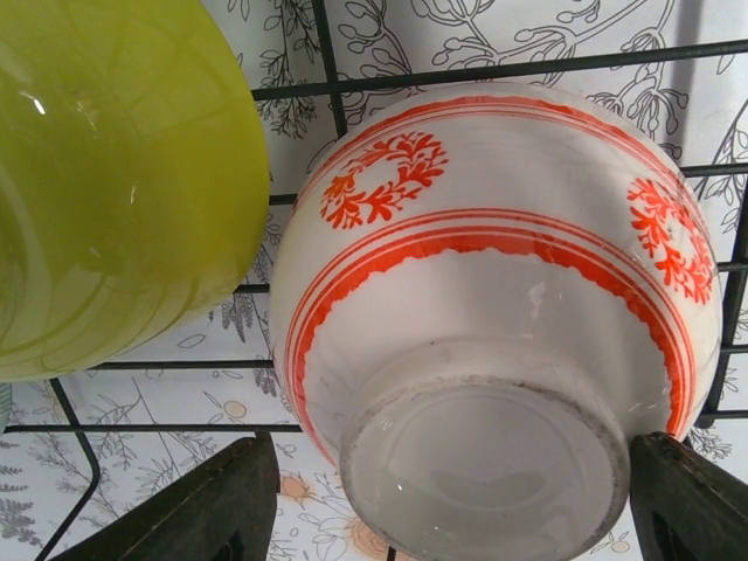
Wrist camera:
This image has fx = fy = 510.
Compared with the fingertips, the yellow-green bowl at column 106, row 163 sits off to the side by 62 mm left.
In end-effector coordinates, the vertical delta from the gripper's pointing axis to the yellow-green bowl is 52 mm up.
Counting only the direction the gripper points, the yellow-green bowl is ahead of the jaw tips by 18 mm.
